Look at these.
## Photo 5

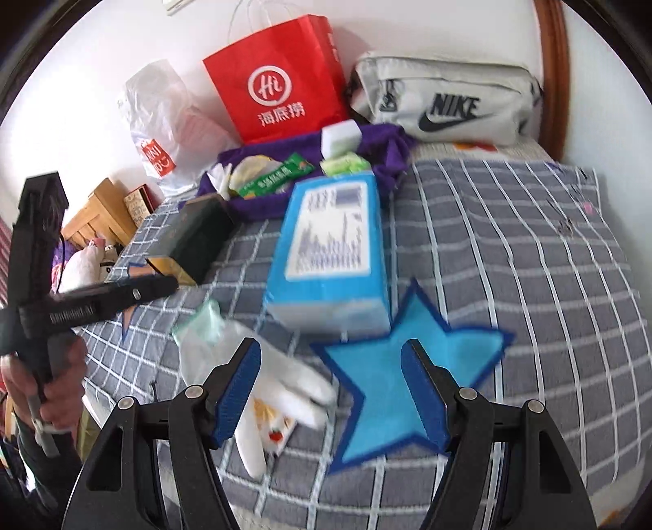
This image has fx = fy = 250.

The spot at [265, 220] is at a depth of 13.5 inches.
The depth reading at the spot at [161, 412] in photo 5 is 2.4 inches.
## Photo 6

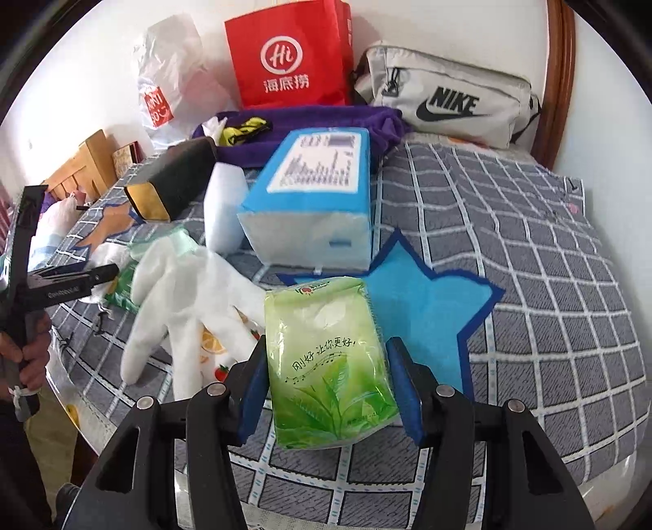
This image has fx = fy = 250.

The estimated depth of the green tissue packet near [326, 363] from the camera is 3.9 inches.
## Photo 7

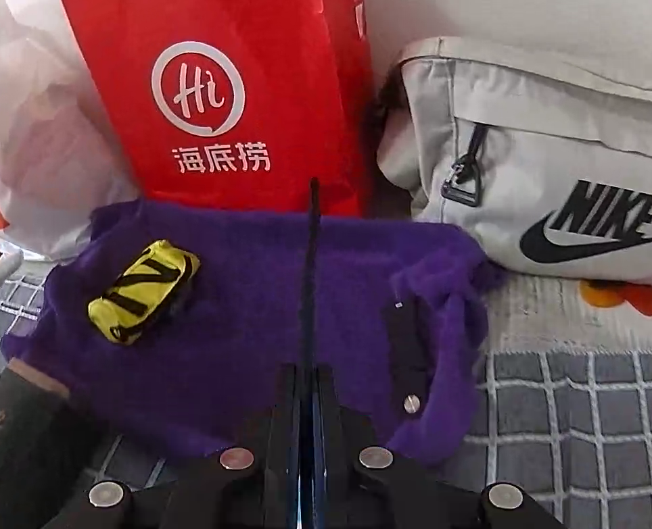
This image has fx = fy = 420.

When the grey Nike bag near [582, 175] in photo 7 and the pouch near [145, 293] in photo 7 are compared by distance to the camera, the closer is the grey Nike bag.
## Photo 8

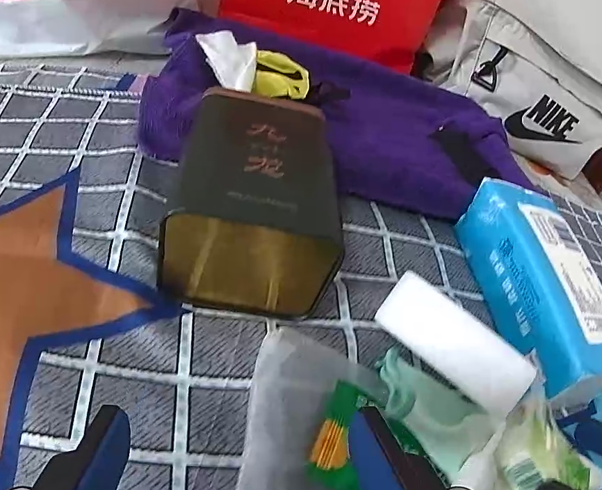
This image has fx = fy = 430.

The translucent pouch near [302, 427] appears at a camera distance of 6.9 inches.
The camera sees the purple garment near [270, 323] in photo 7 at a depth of 12.5 inches.
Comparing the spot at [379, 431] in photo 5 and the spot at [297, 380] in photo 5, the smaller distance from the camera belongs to the spot at [379, 431] in photo 5.
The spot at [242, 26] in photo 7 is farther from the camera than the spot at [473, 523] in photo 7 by 7.5 inches.
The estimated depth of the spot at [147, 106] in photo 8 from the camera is 10.1 inches.
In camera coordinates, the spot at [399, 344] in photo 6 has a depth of 4.1 inches.
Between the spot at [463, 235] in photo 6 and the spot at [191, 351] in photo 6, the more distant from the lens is the spot at [463, 235] in photo 6.
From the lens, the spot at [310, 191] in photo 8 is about 7.8 inches away.
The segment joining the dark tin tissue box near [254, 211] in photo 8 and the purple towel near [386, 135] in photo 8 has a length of 10.3 inches.
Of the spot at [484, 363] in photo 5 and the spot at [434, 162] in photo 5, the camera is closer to the spot at [484, 363] in photo 5.
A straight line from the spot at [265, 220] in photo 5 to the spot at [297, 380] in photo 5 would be 9.3 inches long.
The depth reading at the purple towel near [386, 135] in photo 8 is 15.7 inches.
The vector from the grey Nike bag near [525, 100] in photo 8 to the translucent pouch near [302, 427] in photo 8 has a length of 19.3 inches.
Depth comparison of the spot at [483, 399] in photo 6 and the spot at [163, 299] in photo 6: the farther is the spot at [163, 299] in photo 6.
